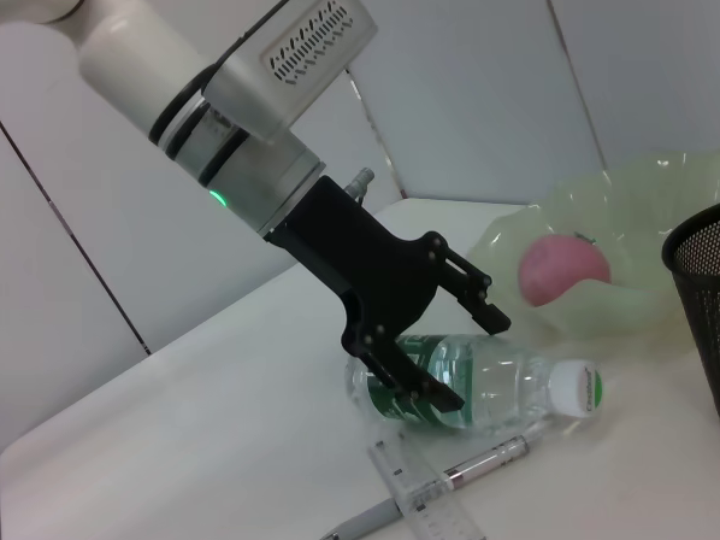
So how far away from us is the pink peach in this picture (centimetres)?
51.7 cm
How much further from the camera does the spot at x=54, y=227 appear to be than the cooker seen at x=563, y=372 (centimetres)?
I don't see a cooker.
